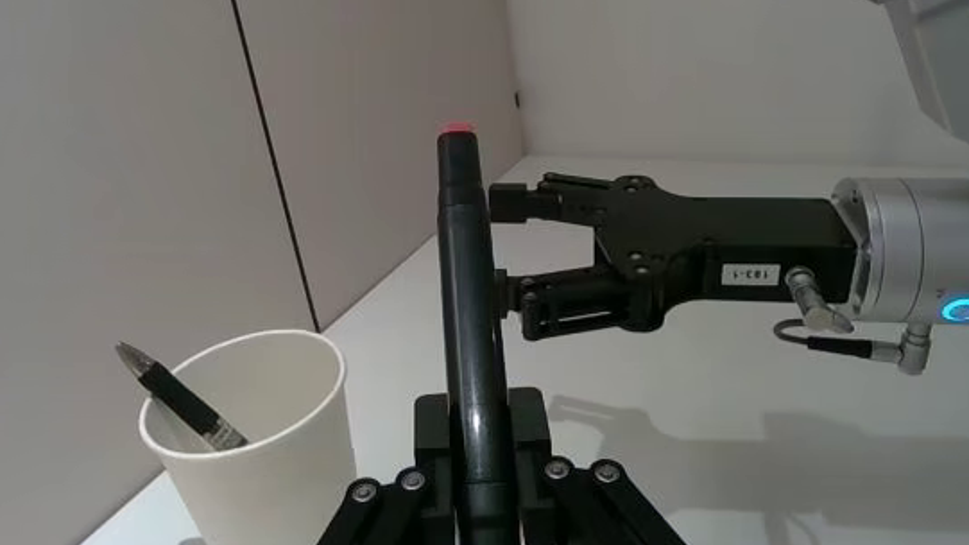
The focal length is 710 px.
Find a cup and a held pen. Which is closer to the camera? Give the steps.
Cup: pixel (262, 467), depth ≈ 27.4 cm
Held pen: pixel (464, 296), depth ≈ 17.7 cm
Compare the depths: 17.7 < 27.4
Closer to the camera: held pen
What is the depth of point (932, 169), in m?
0.660
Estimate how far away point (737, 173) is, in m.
0.715
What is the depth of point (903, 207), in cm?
26.0
